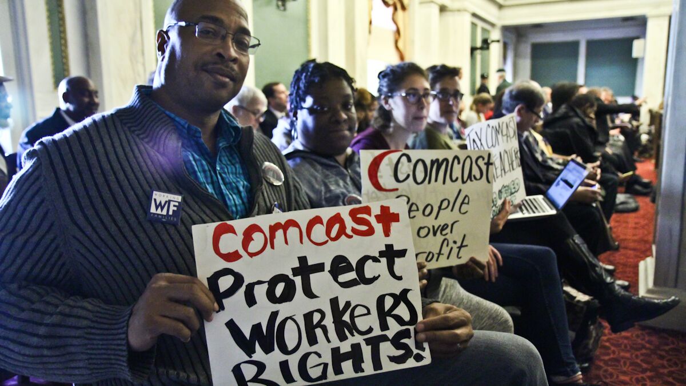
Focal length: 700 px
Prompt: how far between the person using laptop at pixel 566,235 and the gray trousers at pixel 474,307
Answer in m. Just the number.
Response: 0.811

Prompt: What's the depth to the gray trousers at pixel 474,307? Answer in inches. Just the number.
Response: 81.9

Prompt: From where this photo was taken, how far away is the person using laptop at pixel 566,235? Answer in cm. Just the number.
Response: 271.2

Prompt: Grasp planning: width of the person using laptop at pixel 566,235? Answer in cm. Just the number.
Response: 42.1

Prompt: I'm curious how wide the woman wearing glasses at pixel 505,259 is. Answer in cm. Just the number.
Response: 41.9

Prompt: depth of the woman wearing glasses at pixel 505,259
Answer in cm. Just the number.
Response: 232.9

